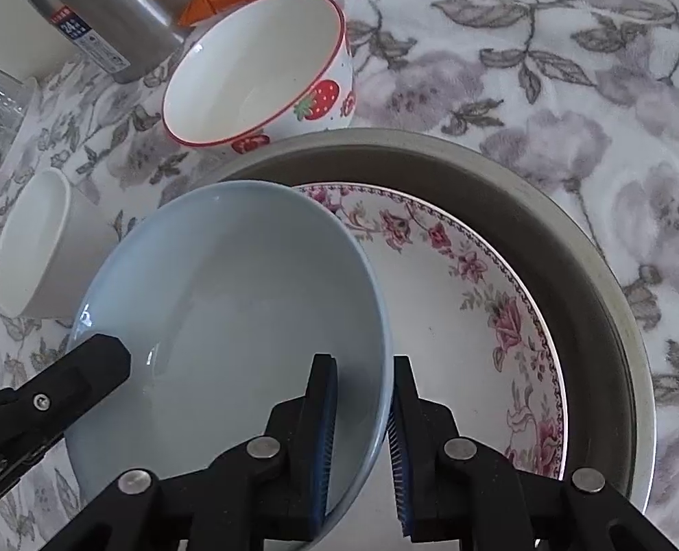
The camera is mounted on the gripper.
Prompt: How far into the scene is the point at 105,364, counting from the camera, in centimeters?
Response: 12.3 centimeters.

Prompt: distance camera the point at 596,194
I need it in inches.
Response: 6.6 inches.

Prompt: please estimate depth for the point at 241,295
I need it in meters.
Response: 0.137 meters.

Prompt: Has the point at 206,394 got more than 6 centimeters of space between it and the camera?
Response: Yes.

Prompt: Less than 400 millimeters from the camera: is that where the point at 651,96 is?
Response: Yes.

